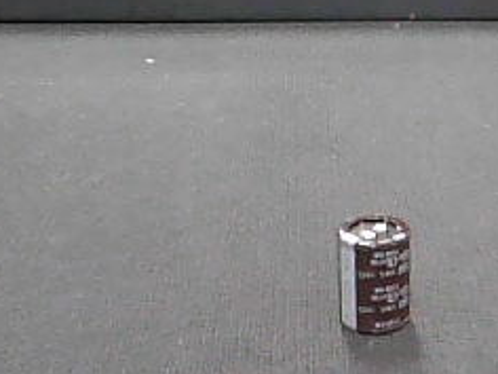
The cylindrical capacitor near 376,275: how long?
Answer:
1.9 in
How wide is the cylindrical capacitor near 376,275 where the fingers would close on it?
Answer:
1.1 in
